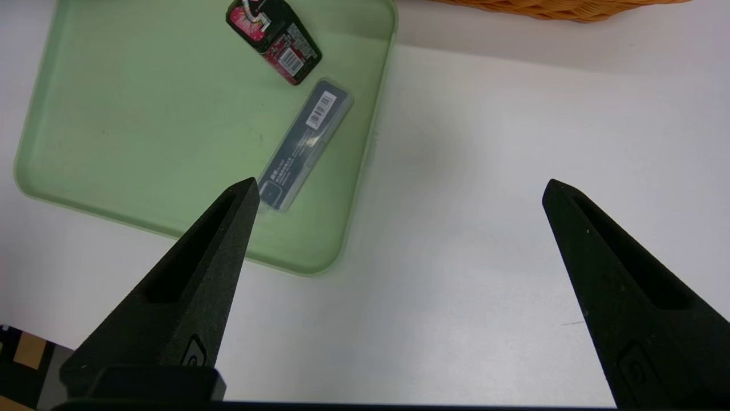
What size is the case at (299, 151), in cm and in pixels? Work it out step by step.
Physical size ≈ 12.3 cm
Endpoints: (267, 205), (338, 87)
Size in pixels = √((338 − 267)² + (205 − 87)²) = 138 px
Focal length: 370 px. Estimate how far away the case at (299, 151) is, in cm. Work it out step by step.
Distance from the camera = focal length × physical size ÷ size in pixels = 370 × 12.3 ÷ 138 = 33.0 cm
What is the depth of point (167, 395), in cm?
5.4
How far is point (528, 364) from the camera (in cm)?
29.8
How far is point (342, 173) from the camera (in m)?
0.338
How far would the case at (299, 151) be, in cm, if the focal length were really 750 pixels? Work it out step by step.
Distance from the camera = focal length × physical size ÷ size in pixels = 750 × 12.3 ÷ 138 = 66.8 cm
